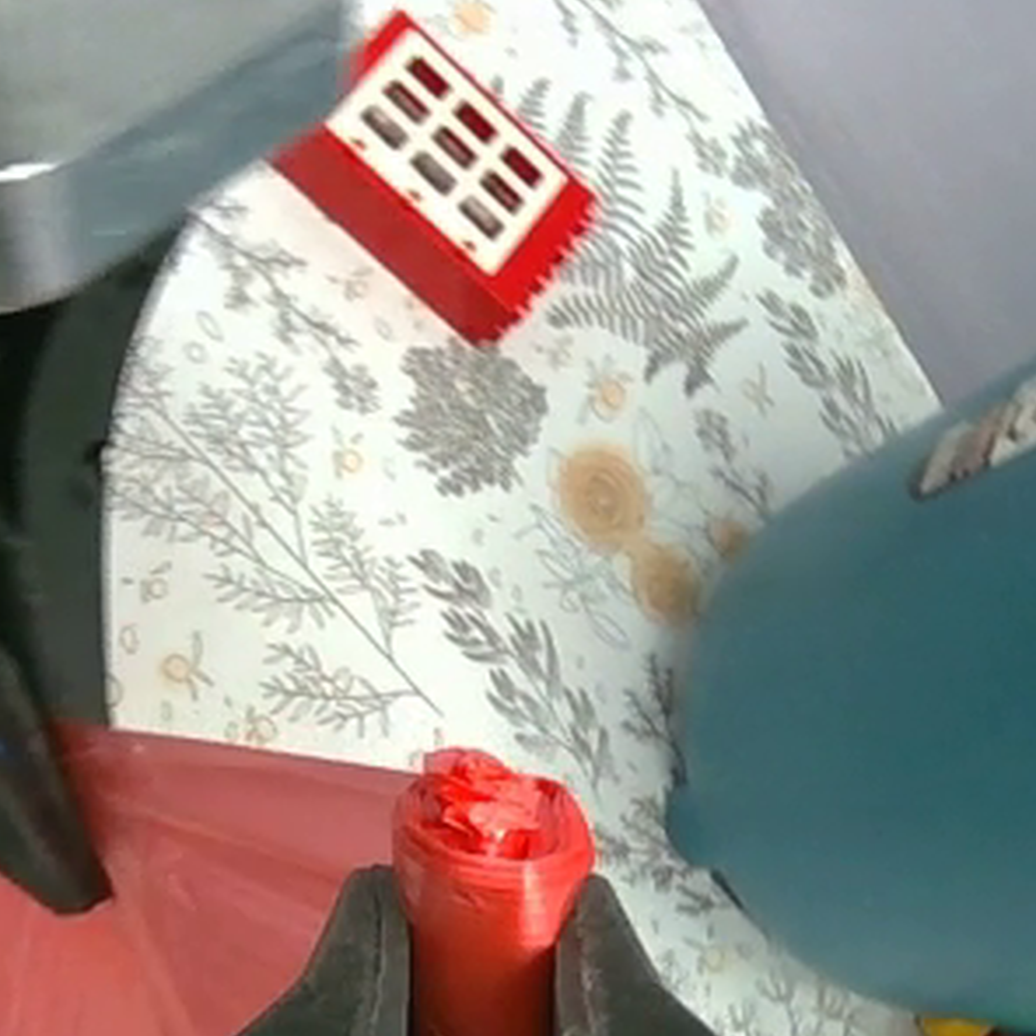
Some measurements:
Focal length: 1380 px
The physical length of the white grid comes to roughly seven centimetres.
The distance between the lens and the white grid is forty-seven centimetres.
